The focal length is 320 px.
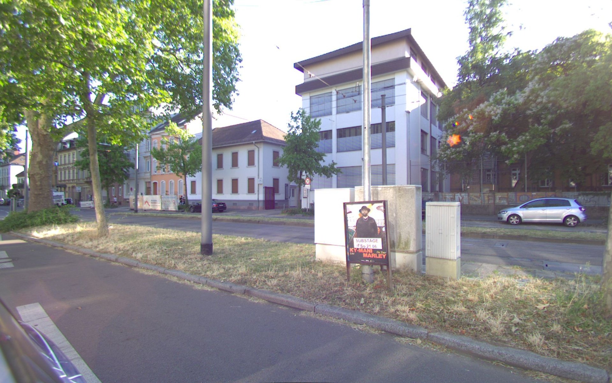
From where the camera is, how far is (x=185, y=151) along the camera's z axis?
3811 cm

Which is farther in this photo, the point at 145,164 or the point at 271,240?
the point at 145,164

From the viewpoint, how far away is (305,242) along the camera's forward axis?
436 inches

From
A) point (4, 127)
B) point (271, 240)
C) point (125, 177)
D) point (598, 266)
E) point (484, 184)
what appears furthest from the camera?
point (125, 177)

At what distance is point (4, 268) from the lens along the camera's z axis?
672cm

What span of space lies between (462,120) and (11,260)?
28.0 m

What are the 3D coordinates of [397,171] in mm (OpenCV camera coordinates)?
(8384, -1583, 27721)

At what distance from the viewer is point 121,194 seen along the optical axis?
56.4m

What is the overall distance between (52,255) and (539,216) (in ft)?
72.1

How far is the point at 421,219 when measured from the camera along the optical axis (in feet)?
17.4

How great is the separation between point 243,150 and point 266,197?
6.48 m

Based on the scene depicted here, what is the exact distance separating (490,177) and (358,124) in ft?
70.9

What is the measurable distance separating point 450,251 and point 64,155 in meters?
87.0

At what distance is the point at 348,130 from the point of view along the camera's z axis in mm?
30791

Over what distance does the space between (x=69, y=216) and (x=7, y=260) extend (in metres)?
9.90

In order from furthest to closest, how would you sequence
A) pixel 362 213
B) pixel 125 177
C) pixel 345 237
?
pixel 125 177, pixel 345 237, pixel 362 213

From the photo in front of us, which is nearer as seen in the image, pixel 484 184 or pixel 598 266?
pixel 598 266

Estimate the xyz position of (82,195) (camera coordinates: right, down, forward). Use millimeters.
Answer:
(-45681, 1032, 66376)

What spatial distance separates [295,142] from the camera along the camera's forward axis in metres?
26.4

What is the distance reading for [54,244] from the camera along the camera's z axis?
31.6ft

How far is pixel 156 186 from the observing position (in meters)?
49.8

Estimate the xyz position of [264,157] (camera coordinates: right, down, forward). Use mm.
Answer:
(-4321, -3715, 37273)

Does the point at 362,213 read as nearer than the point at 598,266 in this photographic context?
Yes
